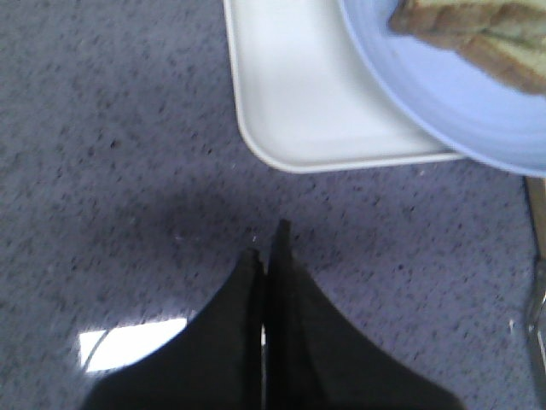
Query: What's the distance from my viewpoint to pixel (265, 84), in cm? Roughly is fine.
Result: 24cm
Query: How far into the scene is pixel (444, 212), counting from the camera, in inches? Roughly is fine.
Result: 10in
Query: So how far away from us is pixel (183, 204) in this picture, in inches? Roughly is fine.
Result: 9in
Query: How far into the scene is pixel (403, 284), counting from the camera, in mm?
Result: 241mm
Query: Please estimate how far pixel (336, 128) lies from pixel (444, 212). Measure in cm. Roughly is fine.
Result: 8cm
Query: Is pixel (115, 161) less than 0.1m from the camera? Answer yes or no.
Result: no
